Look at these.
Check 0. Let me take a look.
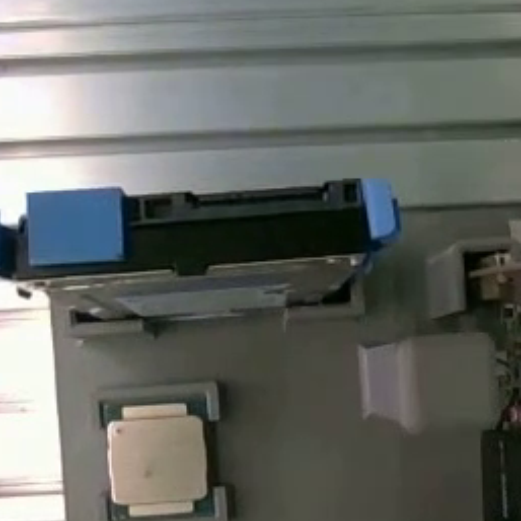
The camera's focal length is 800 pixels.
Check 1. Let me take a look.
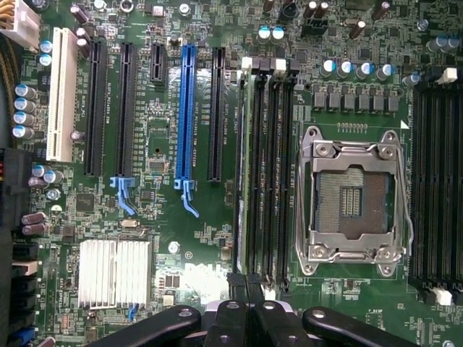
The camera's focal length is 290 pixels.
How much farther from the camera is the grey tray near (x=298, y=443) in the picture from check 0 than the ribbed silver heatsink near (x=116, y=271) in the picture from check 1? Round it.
18 cm
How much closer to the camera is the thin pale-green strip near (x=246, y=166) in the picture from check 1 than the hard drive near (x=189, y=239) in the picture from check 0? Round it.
4 cm
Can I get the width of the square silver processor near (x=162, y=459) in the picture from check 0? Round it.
~4 cm
